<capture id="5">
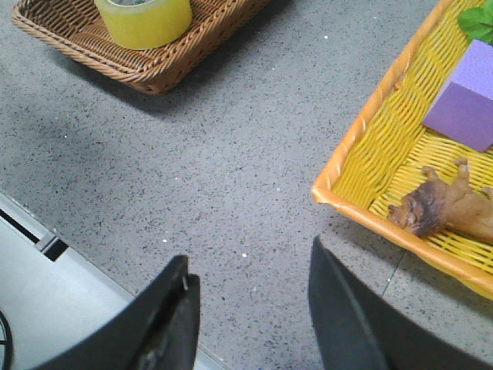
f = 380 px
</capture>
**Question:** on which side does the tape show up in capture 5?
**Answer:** left

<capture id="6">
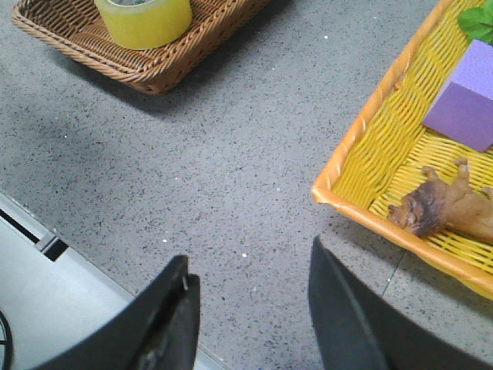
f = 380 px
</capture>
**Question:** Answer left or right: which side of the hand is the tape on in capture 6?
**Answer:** left

